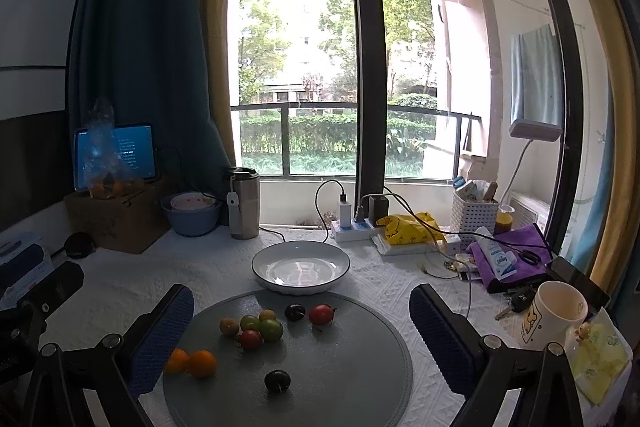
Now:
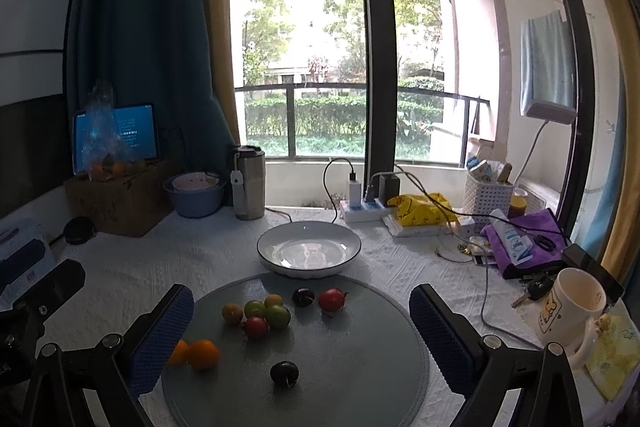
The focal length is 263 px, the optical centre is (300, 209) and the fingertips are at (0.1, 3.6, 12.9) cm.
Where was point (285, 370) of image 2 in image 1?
[277, 378]
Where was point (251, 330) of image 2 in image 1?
[246, 342]
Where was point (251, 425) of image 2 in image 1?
out of view
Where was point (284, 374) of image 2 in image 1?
[277, 381]
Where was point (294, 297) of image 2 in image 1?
[286, 312]
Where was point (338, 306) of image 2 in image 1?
[327, 320]
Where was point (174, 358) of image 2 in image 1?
[173, 366]
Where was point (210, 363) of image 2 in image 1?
[208, 371]
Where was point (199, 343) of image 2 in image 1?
[197, 353]
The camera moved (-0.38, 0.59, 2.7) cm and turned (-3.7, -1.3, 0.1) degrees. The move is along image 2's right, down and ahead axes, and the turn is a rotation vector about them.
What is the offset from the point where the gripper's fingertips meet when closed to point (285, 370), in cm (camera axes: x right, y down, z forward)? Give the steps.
Match in image 1: (277, 378)
Lens distortion: too large to triangulate
Depth ≈ 22.5 cm
Right of the camera ≈ -1.5 cm
Down from the camera ≈ 16.1 cm
From the fingertips = (right, down, depth) − fingertips = (-1.5, 16.1, 22.5) − (0.1, 3.6, 12.9) = (-1.6, 12.5, 9.6) cm
Between the fingers? no
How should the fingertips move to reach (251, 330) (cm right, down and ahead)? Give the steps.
Match in image 1: (246, 342)
Lens distortion: too large to triangulate
Depth ≈ 28.0 cm
Right of the camera ≈ -5.8 cm
Down from the camera ≈ 14.2 cm
From the fingertips = (right, down, depth) − fingertips = (-5.8, 14.2, 28.0) − (0.1, 3.6, 12.9) = (-5.9, 10.6, 15.1) cm
Between the fingers? no
